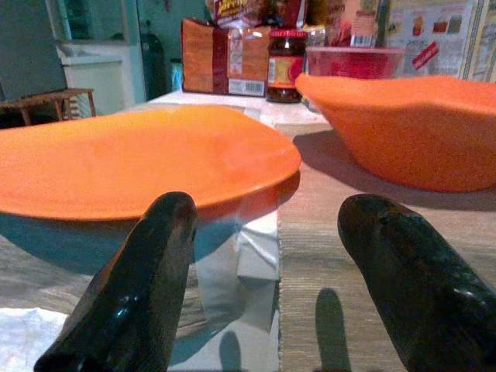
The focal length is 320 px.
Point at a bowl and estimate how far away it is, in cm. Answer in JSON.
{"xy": [326, 61], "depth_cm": 40.3}
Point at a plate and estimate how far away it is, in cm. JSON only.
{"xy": [143, 156], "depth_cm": 24.0}
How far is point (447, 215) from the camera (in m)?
0.174
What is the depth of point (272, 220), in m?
0.169
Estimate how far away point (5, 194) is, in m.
0.161
